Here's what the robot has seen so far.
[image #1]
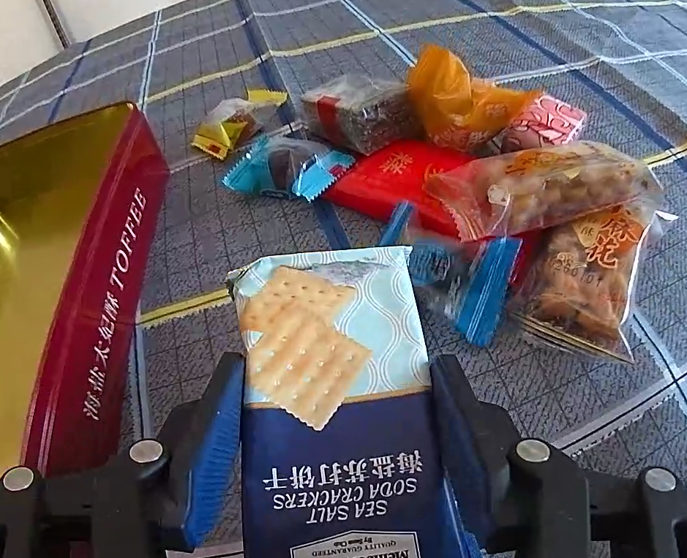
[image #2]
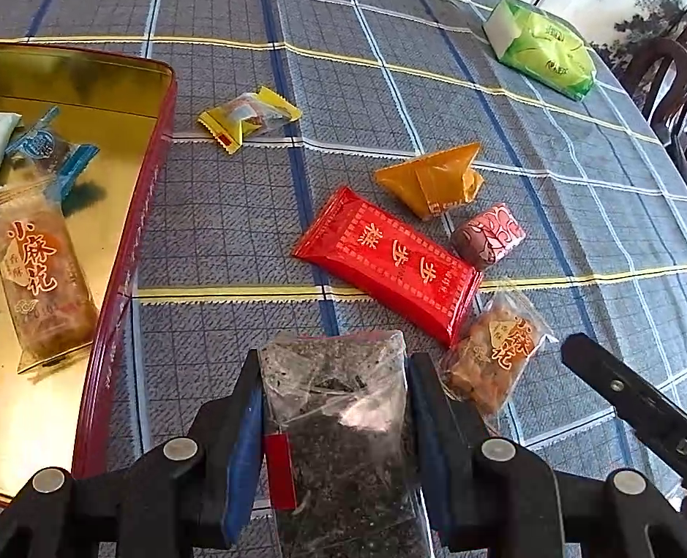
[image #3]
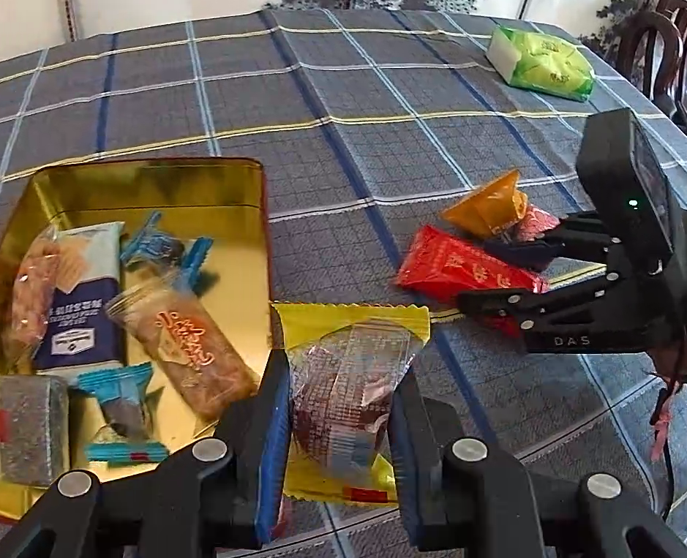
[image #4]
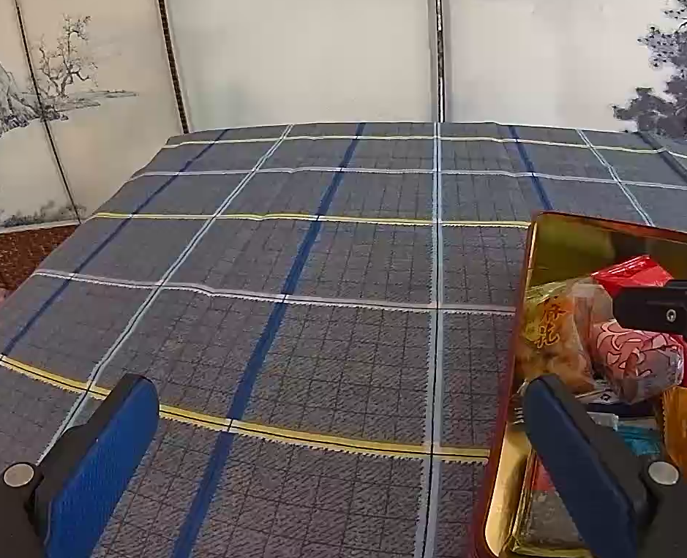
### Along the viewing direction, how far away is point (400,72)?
70.4 cm

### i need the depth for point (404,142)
54.0 cm

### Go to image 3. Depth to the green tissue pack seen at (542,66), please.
49.4 cm

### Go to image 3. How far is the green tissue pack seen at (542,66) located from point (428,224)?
32.9 cm

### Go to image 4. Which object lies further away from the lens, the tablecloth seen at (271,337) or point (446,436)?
The tablecloth seen at (271,337)

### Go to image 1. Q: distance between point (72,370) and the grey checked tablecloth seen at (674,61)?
46.5 cm

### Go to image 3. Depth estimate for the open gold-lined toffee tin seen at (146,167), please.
28.6 cm

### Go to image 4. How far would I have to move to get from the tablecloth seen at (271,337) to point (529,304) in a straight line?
15.9 cm

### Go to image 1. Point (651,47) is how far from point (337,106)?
30.9 cm

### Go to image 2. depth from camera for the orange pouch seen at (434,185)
27.6 cm

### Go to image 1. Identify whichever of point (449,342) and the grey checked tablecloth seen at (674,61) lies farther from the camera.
The grey checked tablecloth seen at (674,61)

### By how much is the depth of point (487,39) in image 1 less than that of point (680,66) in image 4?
25.5 cm

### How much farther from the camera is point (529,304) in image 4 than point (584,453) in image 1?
11.0 cm

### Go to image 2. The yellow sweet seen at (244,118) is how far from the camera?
26.1 cm

